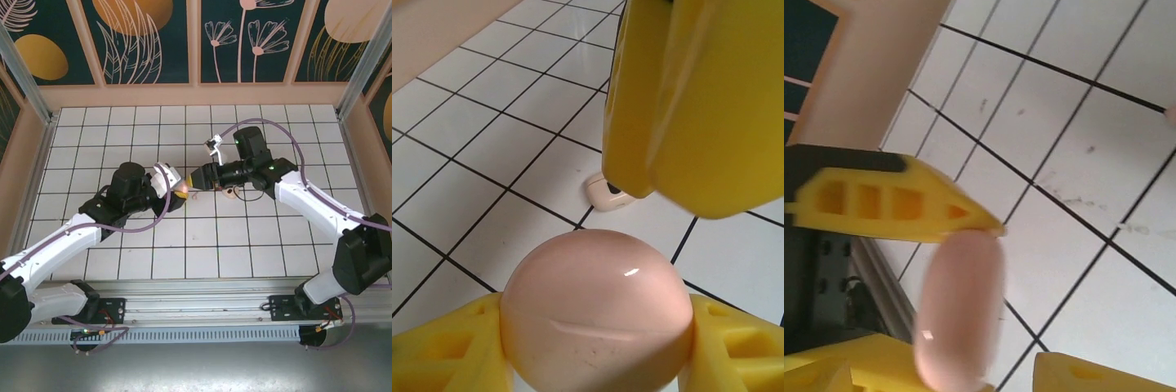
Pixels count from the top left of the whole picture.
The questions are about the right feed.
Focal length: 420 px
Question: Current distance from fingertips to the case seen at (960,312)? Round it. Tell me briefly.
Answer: Estimated at 0.02 m.

